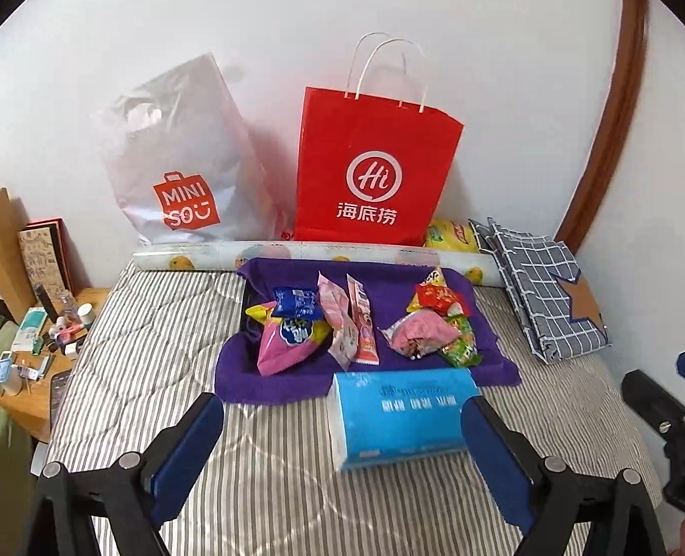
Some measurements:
Pixel x=355, y=552 is how far from pixel x=267, y=274?
A. 137 cm
B. 38 cm
C. 20 cm
D. 72 cm
Answer:
B. 38 cm
Quick one: depth of pixel x=423, y=83?
A. 23 cm
B. 47 cm
Answer:
B. 47 cm
I'm trying to figure out how much farther back pixel x=429, y=324 is than pixel x=355, y=552. Any idea?
A. 8 cm
B. 16 cm
Answer:
B. 16 cm
Which is farther away in this picture, pixel x=224, y=285 or pixel x=221, y=333?
A. pixel x=221, y=333
B. pixel x=224, y=285
Answer:
B. pixel x=224, y=285
Work out how far pixel x=570, y=375 is from the camera's viewpoint.
A. 26 cm
B. 41 cm
Answer:
B. 41 cm
How far away from the viewer does pixel x=267, y=274 sit?
A. 68 cm
B. 45 cm
Answer:
B. 45 cm
